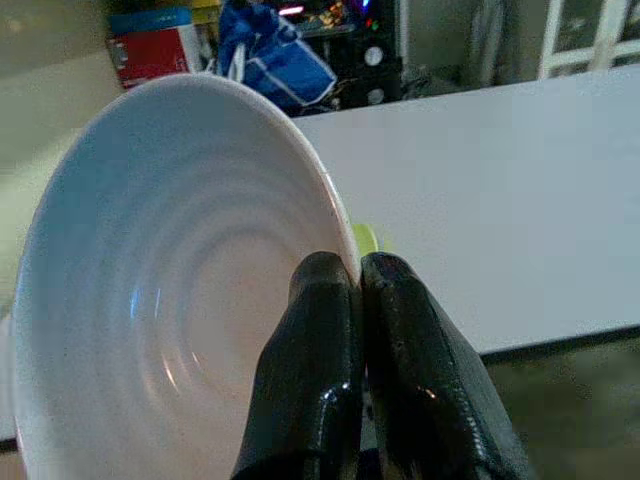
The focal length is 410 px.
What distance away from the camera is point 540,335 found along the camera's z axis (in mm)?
302

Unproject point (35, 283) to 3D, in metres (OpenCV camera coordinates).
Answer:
(-0.110, 0.019, 0.157)

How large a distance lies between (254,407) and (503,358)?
0.277m

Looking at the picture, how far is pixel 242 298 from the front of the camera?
154 mm

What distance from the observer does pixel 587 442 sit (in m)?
0.925

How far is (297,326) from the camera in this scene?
6.7 cm

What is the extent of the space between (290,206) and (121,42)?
3.036 ft

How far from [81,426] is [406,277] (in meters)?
0.143

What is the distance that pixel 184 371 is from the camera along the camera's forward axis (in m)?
0.161

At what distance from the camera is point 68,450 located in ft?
0.477

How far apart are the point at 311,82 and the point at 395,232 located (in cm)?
67.7

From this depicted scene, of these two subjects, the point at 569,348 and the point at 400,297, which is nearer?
the point at 400,297

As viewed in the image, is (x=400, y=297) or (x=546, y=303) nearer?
(x=400, y=297)

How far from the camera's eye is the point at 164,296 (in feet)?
0.553

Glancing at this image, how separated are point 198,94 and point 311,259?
0.066 meters

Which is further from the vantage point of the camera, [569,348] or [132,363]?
[569,348]

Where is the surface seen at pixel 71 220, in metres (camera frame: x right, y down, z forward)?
(-0.096, -0.005, 0.158)

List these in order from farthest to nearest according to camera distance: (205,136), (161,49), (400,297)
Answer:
(161,49), (205,136), (400,297)

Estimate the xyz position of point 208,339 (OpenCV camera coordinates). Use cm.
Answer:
(-4.4, 4.1, 16.0)

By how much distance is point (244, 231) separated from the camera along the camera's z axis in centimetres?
15.4

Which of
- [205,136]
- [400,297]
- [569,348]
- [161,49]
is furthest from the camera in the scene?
[161,49]

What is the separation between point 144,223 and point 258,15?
3.074ft

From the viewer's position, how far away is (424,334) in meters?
0.065
